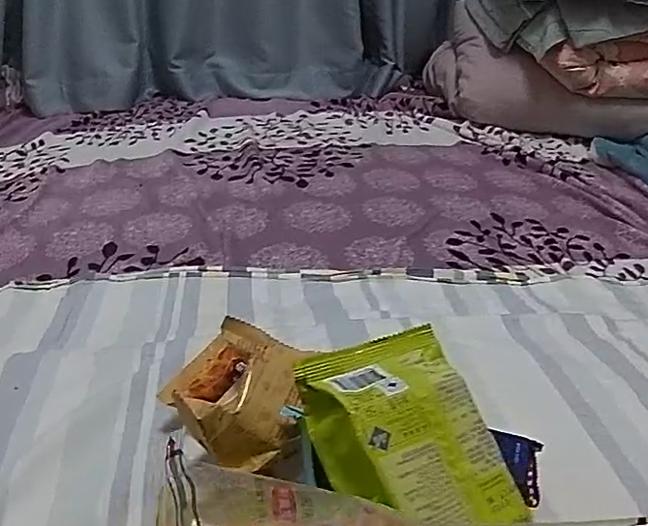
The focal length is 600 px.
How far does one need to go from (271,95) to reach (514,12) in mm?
611

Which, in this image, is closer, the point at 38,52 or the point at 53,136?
the point at 53,136

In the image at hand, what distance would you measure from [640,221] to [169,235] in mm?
774

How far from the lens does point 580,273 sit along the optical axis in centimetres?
77.9

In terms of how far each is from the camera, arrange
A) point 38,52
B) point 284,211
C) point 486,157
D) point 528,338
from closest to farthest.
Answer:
point 528,338 → point 284,211 → point 486,157 → point 38,52

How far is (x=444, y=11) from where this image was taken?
1.54 meters

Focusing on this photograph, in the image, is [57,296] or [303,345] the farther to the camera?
[57,296]

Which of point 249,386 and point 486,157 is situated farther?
point 486,157

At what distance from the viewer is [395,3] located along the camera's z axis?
1409 millimetres

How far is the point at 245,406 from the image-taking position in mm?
309

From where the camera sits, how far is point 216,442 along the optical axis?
31.0 cm

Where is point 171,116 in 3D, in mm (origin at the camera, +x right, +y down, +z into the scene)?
(-347, -342, 1309)

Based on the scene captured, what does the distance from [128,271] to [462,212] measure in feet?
1.68

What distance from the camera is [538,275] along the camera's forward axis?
2.506 feet

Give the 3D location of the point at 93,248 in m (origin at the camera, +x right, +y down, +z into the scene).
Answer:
(-0.311, -0.031, 0.769)

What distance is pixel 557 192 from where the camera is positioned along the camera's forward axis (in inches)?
41.50

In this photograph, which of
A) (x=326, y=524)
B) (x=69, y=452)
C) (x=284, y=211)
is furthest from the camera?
(x=284, y=211)

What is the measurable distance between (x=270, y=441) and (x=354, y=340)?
188mm

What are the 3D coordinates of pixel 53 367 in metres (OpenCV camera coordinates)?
(-0.225, 0.076, 0.452)

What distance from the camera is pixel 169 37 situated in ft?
4.51

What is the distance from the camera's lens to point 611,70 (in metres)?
1.24

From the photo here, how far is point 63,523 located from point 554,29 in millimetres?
1301

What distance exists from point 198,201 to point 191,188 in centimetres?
4.1
